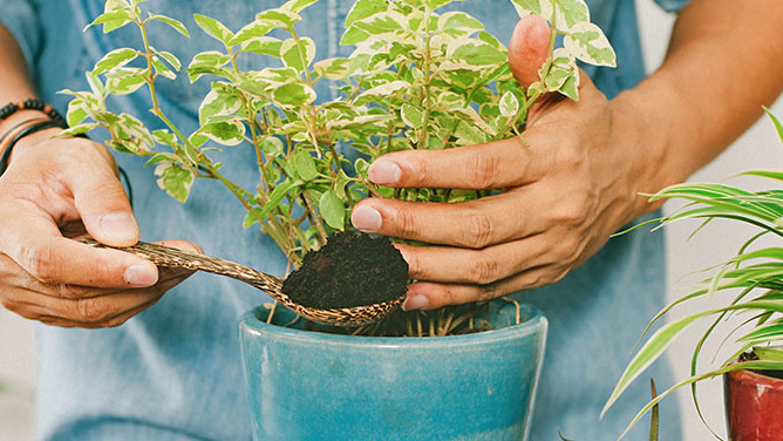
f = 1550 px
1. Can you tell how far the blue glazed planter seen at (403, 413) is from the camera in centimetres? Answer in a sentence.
The blue glazed planter seen at (403, 413) is at a depth of 85.9cm.
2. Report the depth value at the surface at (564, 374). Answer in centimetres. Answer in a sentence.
In camera coordinates, the surface at (564, 374) has a depth of 117.3cm.
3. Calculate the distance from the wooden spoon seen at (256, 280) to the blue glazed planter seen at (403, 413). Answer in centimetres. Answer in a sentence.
A straight line from the wooden spoon seen at (256, 280) to the blue glazed planter seen at (403, 413) would be 11.5cm long.
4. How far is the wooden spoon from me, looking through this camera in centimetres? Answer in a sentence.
The z-distance from the camera to the wooden spoon is 88.3cm.
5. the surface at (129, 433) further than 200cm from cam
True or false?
false
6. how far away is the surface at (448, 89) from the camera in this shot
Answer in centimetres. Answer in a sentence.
Seen from the camera, the surface at (448, 89) lies at a depth of 91.2cm.
